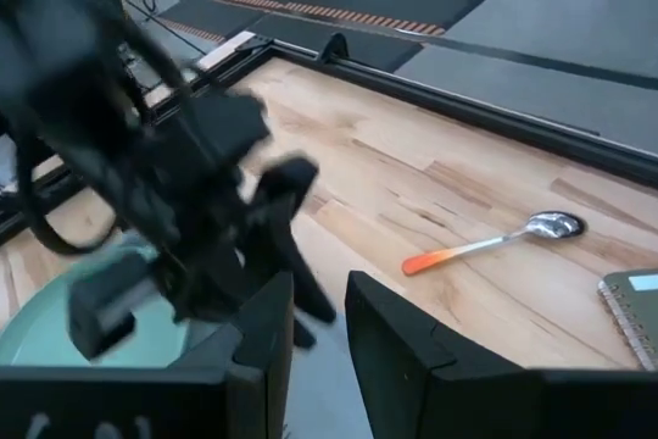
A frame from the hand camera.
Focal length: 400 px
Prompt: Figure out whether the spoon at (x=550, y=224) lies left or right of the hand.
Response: Right.

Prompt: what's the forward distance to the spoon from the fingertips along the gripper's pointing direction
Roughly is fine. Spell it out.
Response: Twenty-five centimetres.

